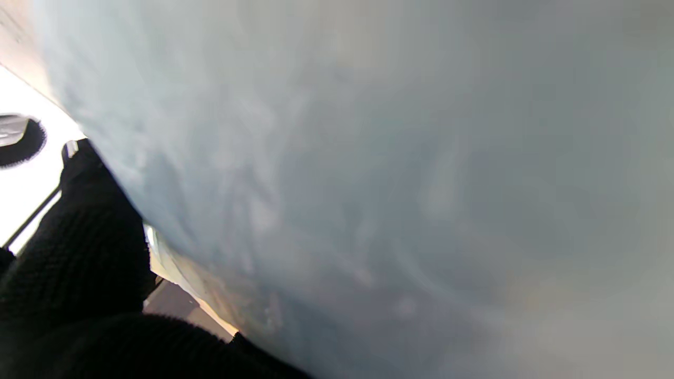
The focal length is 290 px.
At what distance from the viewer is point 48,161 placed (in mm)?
839

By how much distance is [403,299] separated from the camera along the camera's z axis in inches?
3.86

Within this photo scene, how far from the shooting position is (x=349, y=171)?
0.312 ft

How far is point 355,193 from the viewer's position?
96mm
